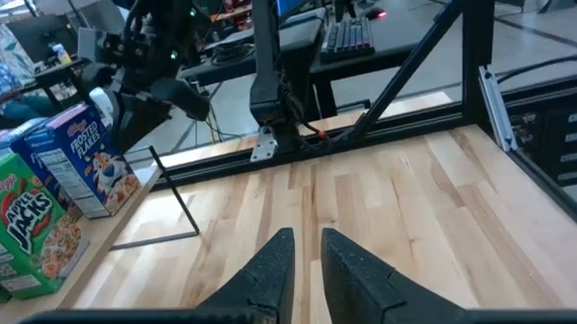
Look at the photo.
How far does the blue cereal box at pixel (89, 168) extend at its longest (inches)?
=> 4.9 in
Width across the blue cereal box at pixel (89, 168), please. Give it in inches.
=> 2.9 in
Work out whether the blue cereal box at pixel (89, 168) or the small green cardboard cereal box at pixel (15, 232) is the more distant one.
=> The blue cereal box
